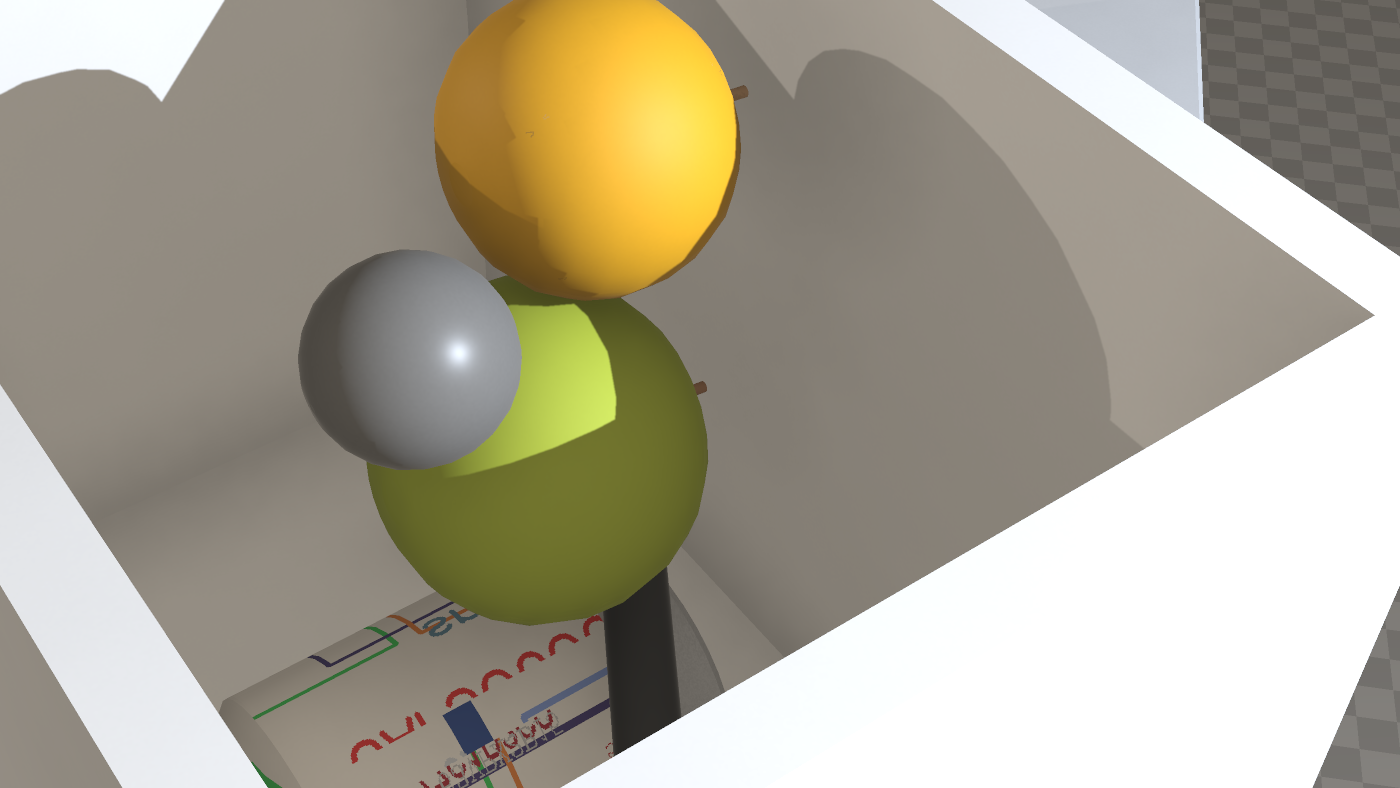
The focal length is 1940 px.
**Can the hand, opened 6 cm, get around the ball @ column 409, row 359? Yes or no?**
yes

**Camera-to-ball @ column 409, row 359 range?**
33.2 cm

